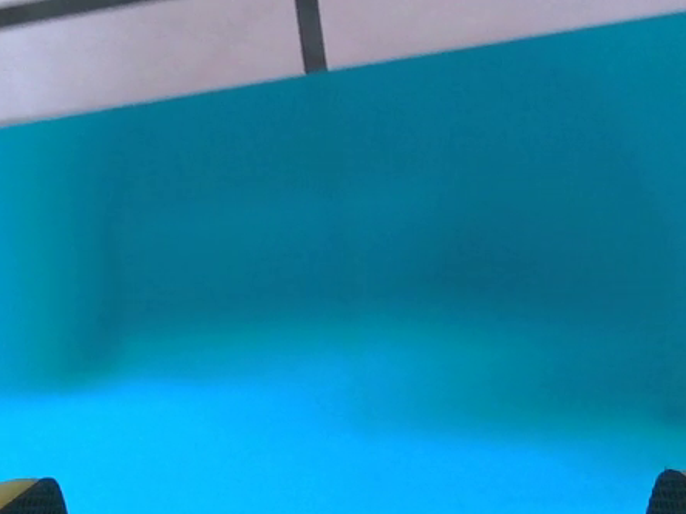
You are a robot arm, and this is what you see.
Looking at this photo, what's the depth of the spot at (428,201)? 10.7 cm.
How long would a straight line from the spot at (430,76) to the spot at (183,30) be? 4.4 cm.
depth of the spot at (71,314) 11.7 cm.
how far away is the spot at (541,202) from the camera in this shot 10.5 cm.
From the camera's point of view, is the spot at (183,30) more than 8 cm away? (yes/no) Yes.
